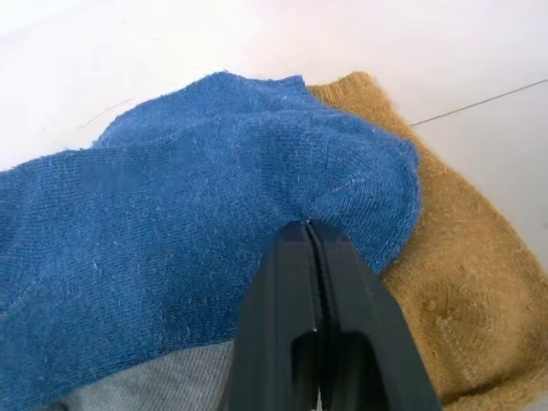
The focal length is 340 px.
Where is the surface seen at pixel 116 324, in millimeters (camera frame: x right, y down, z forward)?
(-42, 32, 90)

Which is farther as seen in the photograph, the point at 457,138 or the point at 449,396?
the point at 457,138

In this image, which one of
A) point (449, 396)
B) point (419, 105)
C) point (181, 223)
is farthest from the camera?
point (419, 105)

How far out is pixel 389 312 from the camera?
62 mm

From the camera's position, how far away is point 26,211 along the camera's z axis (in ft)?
0.370

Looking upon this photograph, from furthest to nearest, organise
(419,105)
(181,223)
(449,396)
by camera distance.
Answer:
(419,105) > (181,223) > (449,396)

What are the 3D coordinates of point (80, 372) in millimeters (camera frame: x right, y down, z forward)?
(-52, 44, 89)

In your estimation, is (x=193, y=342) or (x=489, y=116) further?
(x=489, y=116)

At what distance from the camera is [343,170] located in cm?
10.1

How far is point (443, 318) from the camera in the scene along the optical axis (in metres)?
0.087

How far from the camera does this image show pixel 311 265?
7.5 cm

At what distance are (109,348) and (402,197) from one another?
9.1 cm

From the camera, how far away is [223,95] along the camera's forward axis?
142 millimetres

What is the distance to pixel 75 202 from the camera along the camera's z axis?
0.368 ft

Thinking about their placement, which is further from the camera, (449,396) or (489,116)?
(489,116)

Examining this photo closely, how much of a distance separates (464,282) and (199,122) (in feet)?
0.328

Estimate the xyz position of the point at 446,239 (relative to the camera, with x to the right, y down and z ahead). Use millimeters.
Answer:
(49, 9, 95)

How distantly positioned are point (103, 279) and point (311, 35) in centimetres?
17.9

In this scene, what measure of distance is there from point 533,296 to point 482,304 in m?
0.013

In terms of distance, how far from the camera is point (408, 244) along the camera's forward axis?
10.0cm

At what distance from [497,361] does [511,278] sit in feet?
0.068

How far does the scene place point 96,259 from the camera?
3.97 inches
